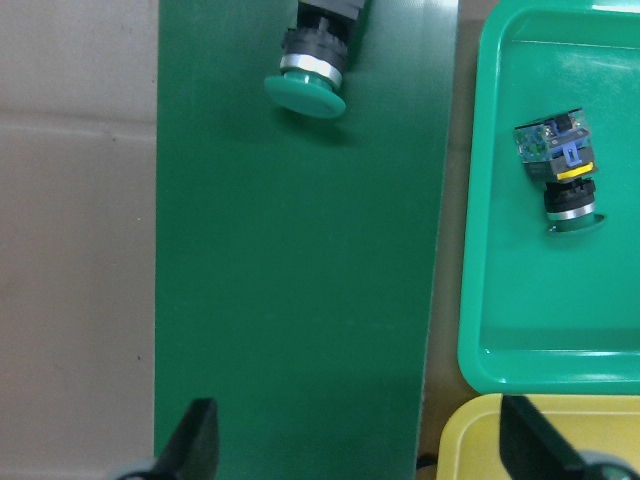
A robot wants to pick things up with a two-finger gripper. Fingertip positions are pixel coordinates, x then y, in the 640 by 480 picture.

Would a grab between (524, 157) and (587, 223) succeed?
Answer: No

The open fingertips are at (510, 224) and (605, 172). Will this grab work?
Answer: Yes

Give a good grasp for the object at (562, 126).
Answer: [[508, 194], [598, 143]]

